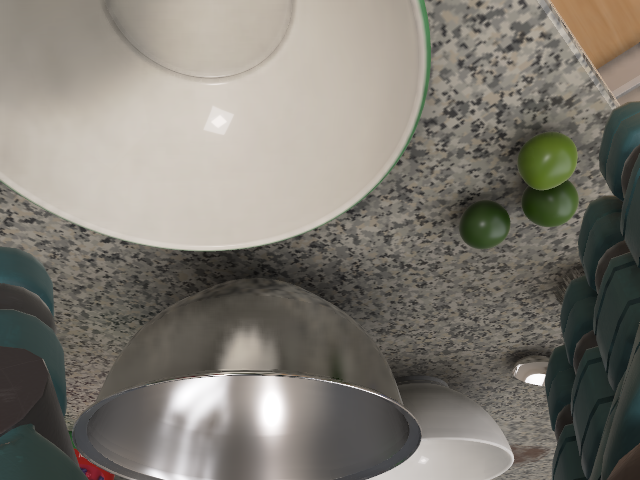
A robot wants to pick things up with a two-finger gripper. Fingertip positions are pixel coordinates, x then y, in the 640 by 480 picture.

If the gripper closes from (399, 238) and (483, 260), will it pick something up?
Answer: No

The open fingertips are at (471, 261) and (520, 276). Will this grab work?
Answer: No

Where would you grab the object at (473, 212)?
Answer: [[438, 194], [525, 222]]

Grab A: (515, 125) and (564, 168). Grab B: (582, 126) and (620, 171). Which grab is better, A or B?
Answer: A

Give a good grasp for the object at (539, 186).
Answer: [[492, 123], [588, 167]]

